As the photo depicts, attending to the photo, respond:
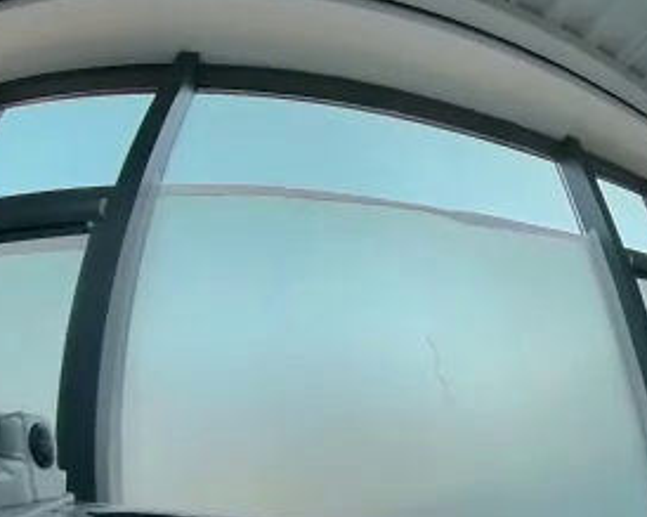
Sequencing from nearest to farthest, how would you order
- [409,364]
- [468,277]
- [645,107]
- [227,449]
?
[227,449] < [409,364] < [468,277] < [645,107]

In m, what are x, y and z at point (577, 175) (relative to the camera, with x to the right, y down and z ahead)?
(1.116, -0.464, 1.421)

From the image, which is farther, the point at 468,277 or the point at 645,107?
the point at 645,107

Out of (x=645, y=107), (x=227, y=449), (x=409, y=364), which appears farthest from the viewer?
(x=645, y=107)

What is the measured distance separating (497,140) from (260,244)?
1.15m

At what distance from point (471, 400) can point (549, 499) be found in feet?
1.24

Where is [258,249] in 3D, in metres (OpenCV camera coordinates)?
(-0.175, -0.027, 1.046)

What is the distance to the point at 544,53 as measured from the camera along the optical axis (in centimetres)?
133.1

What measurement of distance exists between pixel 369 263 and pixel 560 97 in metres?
1.19

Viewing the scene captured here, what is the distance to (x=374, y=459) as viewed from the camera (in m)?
0.74

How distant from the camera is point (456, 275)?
3.494ft

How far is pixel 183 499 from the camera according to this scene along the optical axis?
68.5 cm

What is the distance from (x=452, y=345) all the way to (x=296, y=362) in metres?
0.42

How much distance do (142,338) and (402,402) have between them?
0.65 metres

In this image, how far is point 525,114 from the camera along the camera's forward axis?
1486 mm

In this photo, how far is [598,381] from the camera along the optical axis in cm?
89.7

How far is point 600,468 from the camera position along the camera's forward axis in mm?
722

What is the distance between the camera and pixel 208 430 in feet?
2.53

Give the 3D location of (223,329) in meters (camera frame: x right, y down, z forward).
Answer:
(-0.248, 0.162, 0.909)

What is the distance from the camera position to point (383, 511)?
2.214 feet

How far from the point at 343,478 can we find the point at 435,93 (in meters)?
1.47

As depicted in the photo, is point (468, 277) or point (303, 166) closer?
point (468, 277)
